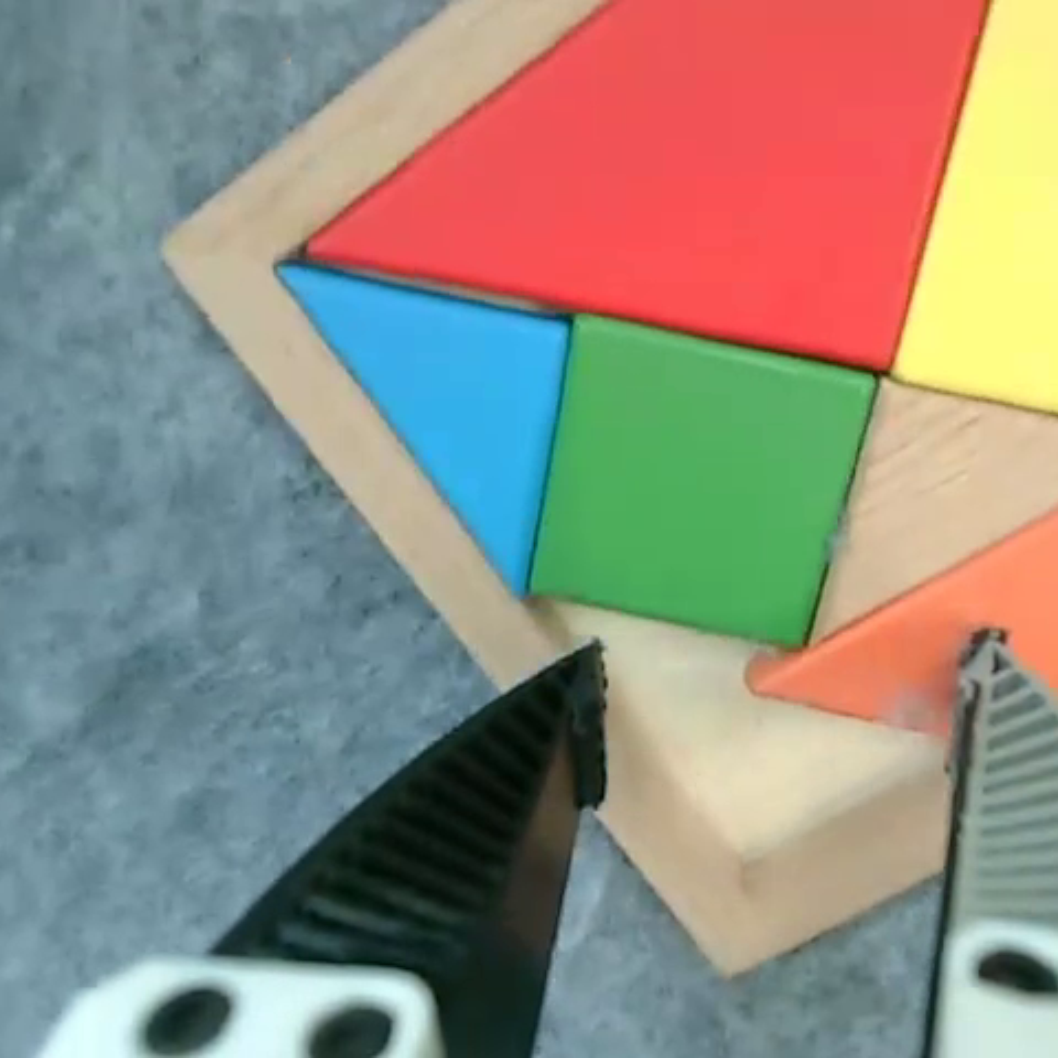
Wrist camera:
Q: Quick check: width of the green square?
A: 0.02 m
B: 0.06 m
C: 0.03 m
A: C
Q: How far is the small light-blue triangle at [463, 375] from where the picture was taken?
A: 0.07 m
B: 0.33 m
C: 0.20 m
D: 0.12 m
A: D
